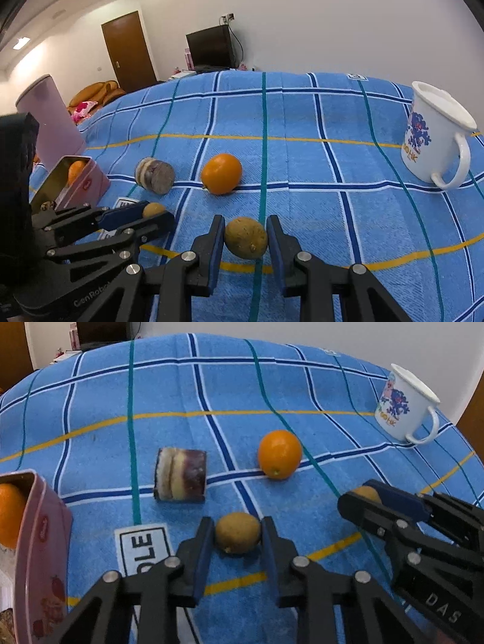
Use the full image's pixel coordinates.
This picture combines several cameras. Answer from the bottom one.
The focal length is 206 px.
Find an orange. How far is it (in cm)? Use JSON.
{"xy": [279, 454], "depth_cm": 15.0}
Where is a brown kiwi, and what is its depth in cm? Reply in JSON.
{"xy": [238, 532], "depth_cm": 10.8}
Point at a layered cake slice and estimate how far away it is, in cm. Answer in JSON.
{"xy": [181, 475], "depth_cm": 12.0}
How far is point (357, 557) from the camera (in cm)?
12.4
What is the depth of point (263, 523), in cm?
11.5
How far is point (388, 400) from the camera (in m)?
0.234
